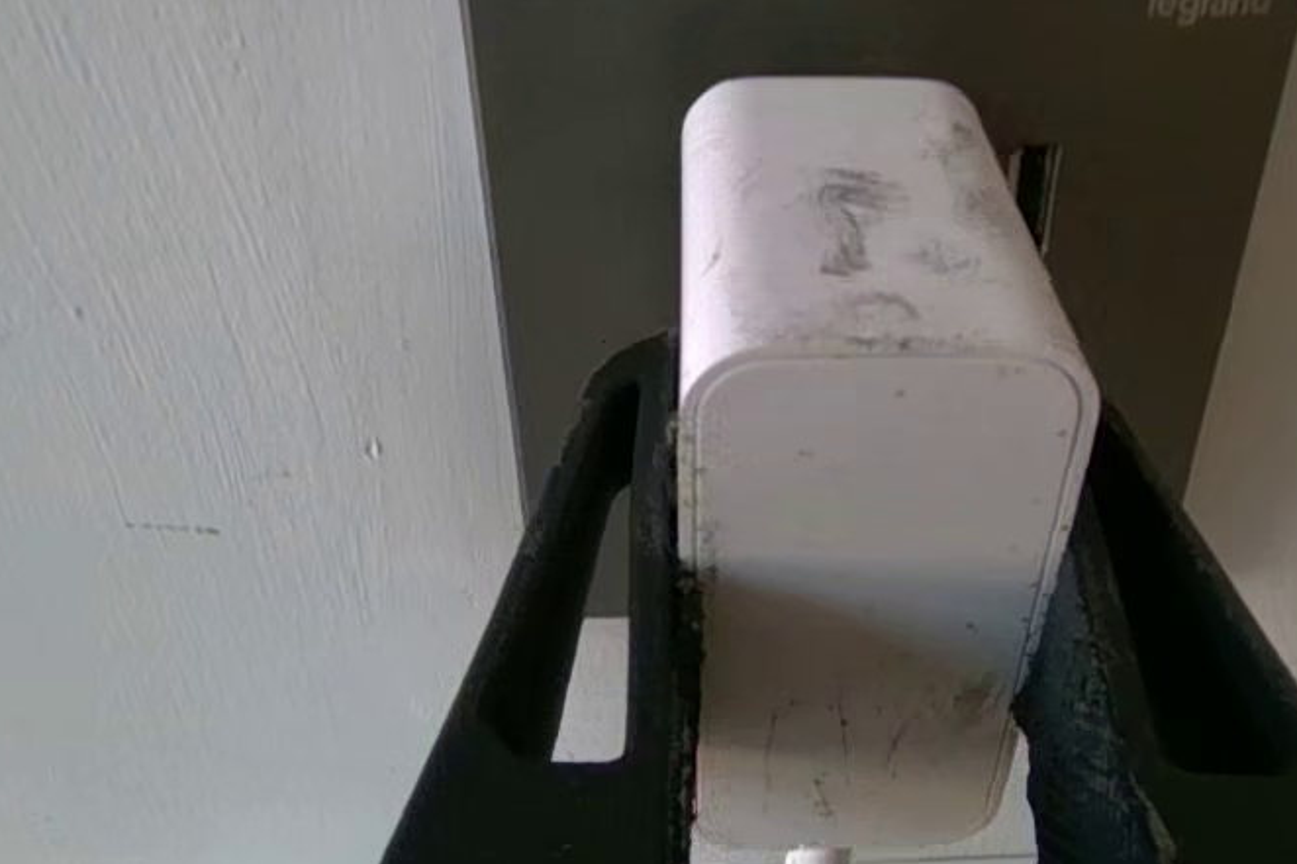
To tow the white adapter toward the nearer side edge of the picture, do you pull it right?
1) no
2) yes
2

If the wrist rolled 180 degrees so the camera is upside down, would the dark grey square wall socket show up to the right or left of the white adapter?
1) right
2) left
2

To get the dark grey square wall socket more centred, should the arm rotate the camera a bit left?
1) yes
2) no
2

If a fog effect that thickens with distance were added to this image, which of the white adapter or the dark grey square wall socket would look more washed out?
1) the white adapter
2) the dark grey square wall socket
2

Someone says the dark grey square wall socket is farther from the camera than the white adapter. Are they right?
1) yes
2) no
1

